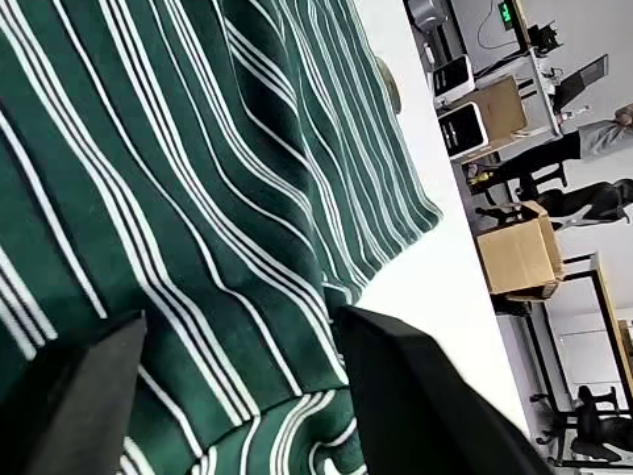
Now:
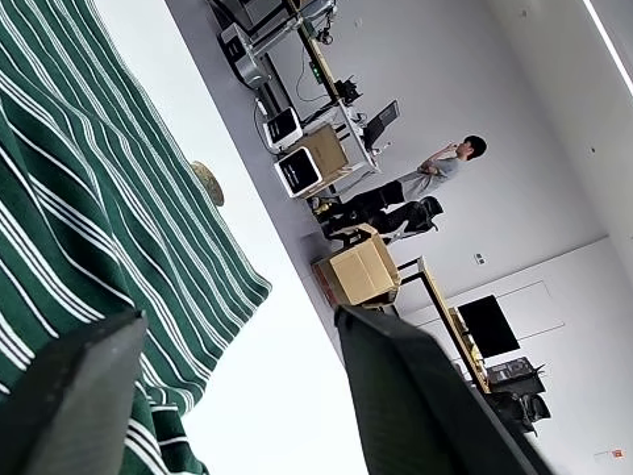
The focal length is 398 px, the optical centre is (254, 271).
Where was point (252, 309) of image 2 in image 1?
[416, 234]
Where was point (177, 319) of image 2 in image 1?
[341, 215]
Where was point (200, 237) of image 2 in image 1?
[374, 139]
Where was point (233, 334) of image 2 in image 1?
[394, 253]
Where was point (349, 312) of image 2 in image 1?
on the gripper
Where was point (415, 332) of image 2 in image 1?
on the gripper
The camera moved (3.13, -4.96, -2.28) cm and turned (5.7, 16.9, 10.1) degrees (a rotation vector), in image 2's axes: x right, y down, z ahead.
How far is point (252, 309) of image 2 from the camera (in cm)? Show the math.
In image 1: (416, 234)
Lens distortion: small
Corrected for the turn = (416, 234) rotated by (-5.7, -16.9, -10.1) degrees = (286, 259)
Disparity in y = 259 - 309 = -50 px
Pixels from centre = 259 - 271 = -12 px
Depth = (focal length × move down - pixels from centre × move ahead) / disparity = (398 × (-4.96) - (-12) × (-2.28)) / (-50) = (-1974.08 - 27.36) / (-50) = -2001.44 / (-50) = 40.0 cm
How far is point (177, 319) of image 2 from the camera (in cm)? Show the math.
In image 1: (341, 215)
Lens distortion: small
Corrected for the turn = (341, 215) rotated by (-5.7, -16.9, -10.1) degrees = (215, 252)
Disparity in y = 252 - 319 = -67 px
Pixels from centre = 252 - 271 = -19 px
Depth = (focal length × move down - pixels from centre × move ahead) / disparity = (398 × (-4.96) - (-19) × (-2.28)) / (-67) = (-1974.08 - 43.32) / (-67) = -2017.4 / (-67) = 30.1 cm
